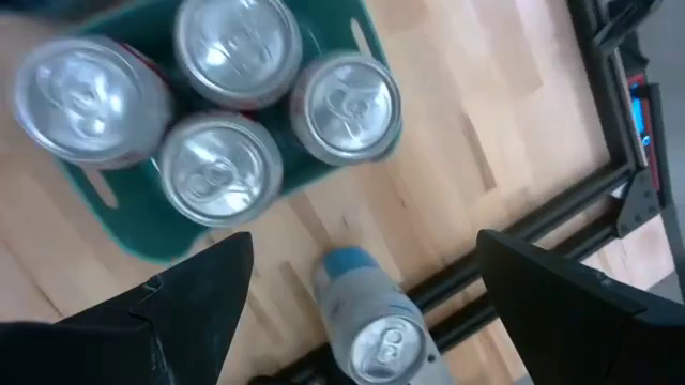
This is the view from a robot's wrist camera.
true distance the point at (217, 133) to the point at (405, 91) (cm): 20
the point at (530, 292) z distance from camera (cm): 8
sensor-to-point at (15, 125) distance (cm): 25
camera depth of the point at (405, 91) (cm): 32
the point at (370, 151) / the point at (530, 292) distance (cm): 12
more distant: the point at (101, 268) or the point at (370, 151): point at (101, 268)
